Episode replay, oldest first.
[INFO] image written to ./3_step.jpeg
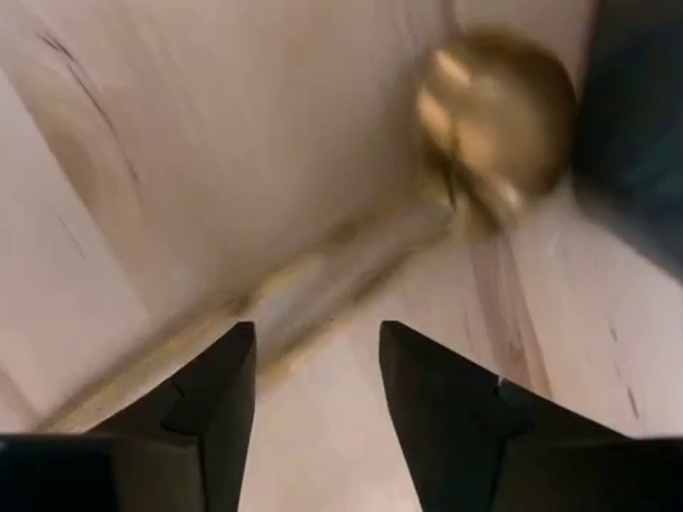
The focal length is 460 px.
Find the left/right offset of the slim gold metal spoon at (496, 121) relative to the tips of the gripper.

right 3.8 centimeters

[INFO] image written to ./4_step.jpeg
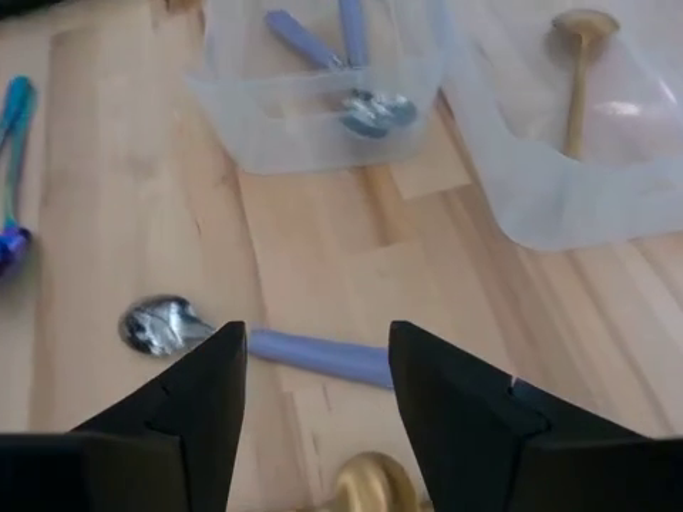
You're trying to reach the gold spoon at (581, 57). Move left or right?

right

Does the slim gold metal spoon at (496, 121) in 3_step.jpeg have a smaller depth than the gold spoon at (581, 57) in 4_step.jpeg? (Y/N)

Y

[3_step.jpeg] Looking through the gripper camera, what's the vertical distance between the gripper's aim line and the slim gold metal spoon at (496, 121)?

up 4.8 centimeters

